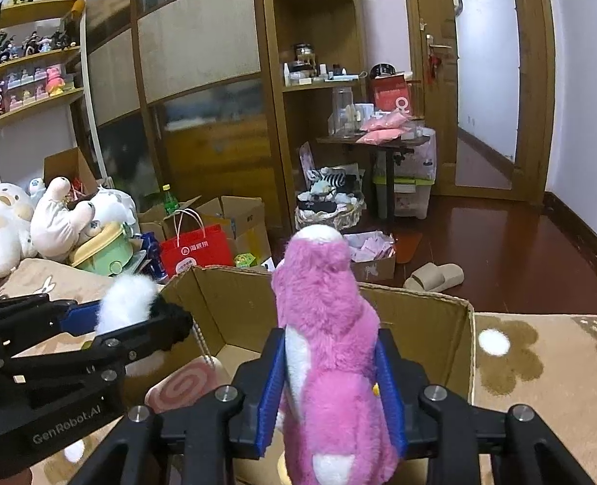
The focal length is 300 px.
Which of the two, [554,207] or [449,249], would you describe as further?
[554,207]

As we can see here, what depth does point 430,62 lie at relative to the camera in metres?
1.299

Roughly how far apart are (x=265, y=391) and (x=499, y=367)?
25.3 cm

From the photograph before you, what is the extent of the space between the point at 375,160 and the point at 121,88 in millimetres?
1401

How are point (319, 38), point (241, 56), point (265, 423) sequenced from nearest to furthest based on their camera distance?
point (265, 423), point (241, 56), point (319, 38)

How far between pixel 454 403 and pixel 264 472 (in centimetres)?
19.8

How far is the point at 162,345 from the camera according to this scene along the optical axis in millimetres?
151

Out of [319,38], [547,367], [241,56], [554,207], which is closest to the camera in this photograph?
[547,367]

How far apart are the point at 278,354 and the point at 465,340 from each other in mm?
131

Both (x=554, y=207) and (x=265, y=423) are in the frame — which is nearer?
(x=265, y=423)

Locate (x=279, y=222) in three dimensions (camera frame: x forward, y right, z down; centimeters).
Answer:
(140.6, -9.0, -9.6)

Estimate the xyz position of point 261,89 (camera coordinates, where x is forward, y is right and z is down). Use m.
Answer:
(1.166, -0.174, -0.661)

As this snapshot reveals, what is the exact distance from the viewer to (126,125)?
140.4 cm

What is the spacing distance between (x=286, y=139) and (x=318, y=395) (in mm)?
1182

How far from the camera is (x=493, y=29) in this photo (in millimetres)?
1106

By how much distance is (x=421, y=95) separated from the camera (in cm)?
141.6

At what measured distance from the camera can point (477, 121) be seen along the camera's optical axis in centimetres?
143.1

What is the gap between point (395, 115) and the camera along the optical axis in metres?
0.890

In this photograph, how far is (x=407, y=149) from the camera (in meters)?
1.015

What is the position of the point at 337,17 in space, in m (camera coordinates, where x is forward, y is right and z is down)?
(1.060, 0.144, -1.019)

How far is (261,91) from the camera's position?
1.173 meters

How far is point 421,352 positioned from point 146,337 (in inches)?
7.42
